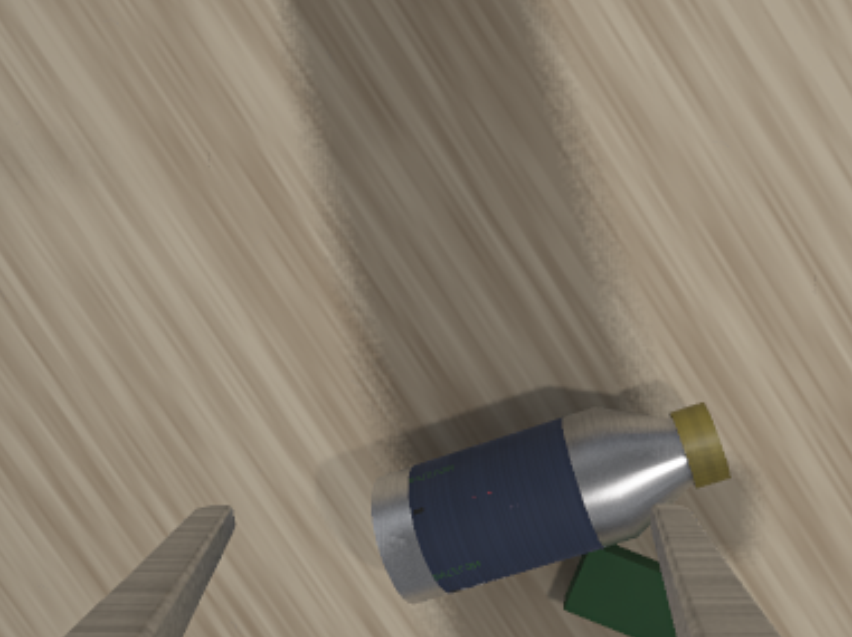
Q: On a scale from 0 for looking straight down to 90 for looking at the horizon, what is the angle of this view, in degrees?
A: 12
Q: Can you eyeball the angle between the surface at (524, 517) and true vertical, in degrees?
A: 87
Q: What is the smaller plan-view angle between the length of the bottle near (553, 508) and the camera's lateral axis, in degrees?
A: 20
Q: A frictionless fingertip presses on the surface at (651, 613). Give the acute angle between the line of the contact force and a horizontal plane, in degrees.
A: 90
